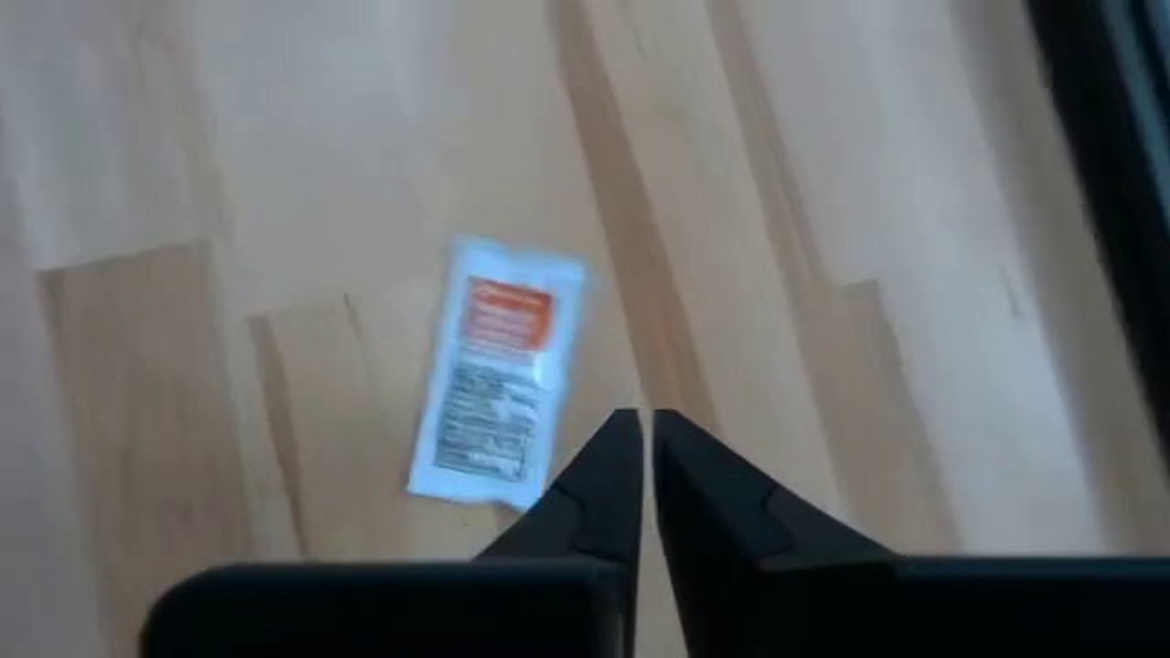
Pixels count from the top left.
real length of the white packet near <498, 386>? Answer in cm.
approximately 6.5 cm
Please work out how wide the white packet near <498, 386> is. Answer in cm.
approximately 3.4 cm
Can you tell how far the white packet near <498, 386> is from the camera? Answer in cm.
approximately 15.0 cm
